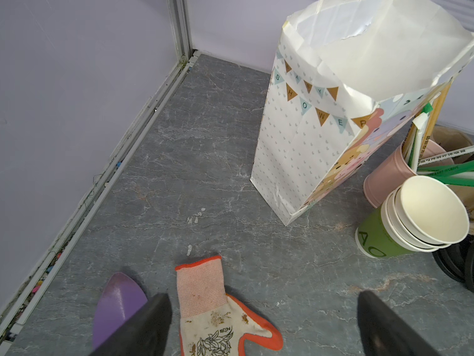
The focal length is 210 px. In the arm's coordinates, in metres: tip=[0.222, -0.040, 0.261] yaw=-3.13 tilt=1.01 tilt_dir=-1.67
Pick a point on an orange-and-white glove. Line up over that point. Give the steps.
Orange-and-white glove: pixel (219, 322)
Spot straight below the gripper: (232, 314)
Gap right in the image ~ -0.017 m
Gap up in the image ~ -0.009 m
Image right, in the arm's axes = (cos(yaw), sin(yaw)) = (cos(-3.13), sin(-3.13)) = (-1.000, -0.012)
Image up, in the arm's axes = (-sin(yaw), cos(yaw)) = (0.012, -1.000)
Move = gap right * image right + gap up * image up = -0.017 * (-1.000, -0.012) + (-0.009) * (0.012, -1.000) = (0.017, 0.009) m
New position = tip + move = (0.222, -0.040) + (0.017, 0.009) = (0.239, -0.031) m
Length of the move = sqrt(0.017**2 + 0.009**2) = 0.019 m
Lined up already (within 0.02 m)? 0.019 < 0.02, so yes
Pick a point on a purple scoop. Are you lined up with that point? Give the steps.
Purple scoop: pixel (123, 299)
Spot straight below the gripper: (232, 314)
Gap right in the image ~ -0.151 m
Gap up in the image ~ 0.018 m
Image right, in the arm's axes = (cos(yaw), sin(yaw)) = (cos(-3.13), sin(-3.13)) = (-1.000, -0.012)
Image up, in the arm's axes = (-sin(yaw), cos(yaw)) = (0.012, -1.000)
Move = gap right * image right + gap up * image up = -0.151 * (-1.000, -0.012) + 0.018 * (0.012, -1.000) = (0.151, -0.016) m
New position = tip + move = (0.222, -0.040) + (0.151, -0.016) = (0.373, -0.056) m
Length of the move = sqrt(0.151**2 + (-0.016)**2) = 0.152 m
Lined up (within 0.02 m)? 0.152 >= 0.02, so no
